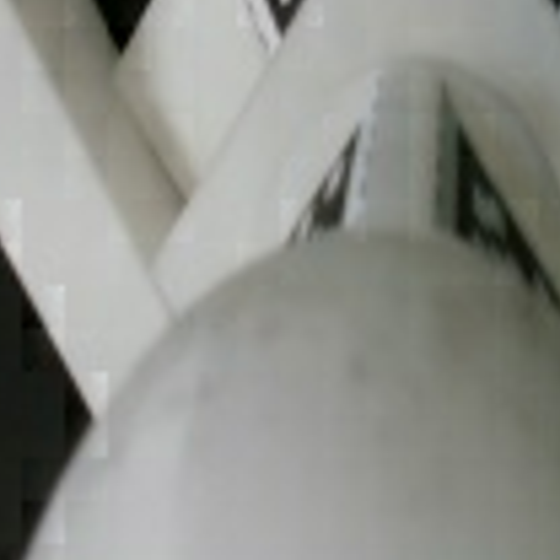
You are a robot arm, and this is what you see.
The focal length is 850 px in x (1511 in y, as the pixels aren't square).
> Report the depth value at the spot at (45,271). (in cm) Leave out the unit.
16.0
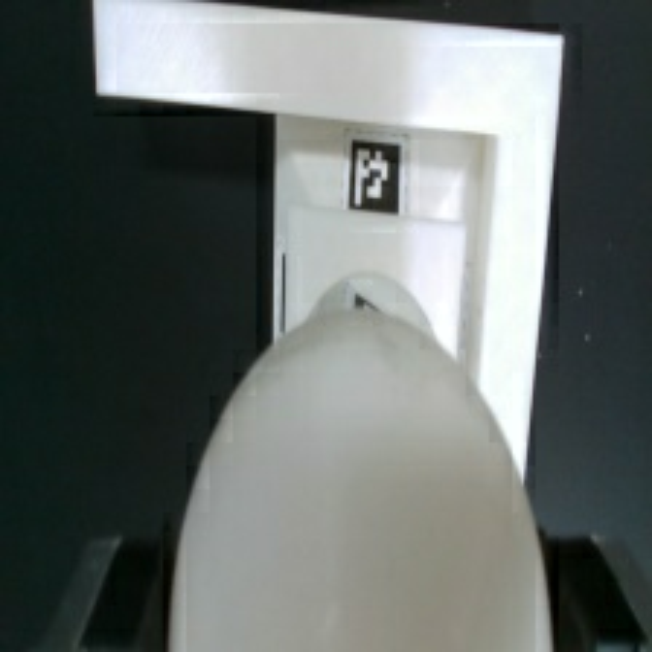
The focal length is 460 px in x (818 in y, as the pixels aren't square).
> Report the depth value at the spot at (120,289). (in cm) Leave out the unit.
21.6
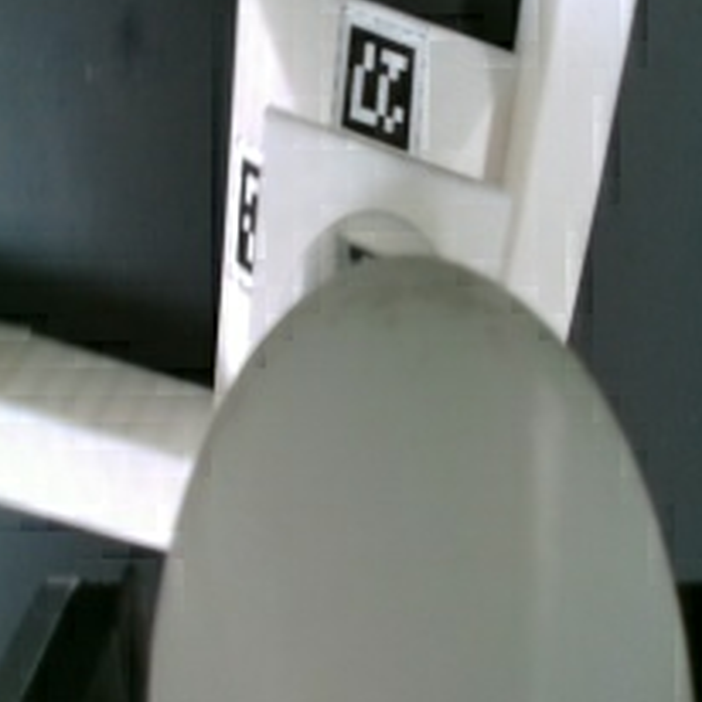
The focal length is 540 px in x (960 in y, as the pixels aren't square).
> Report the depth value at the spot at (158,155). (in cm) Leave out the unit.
17.6
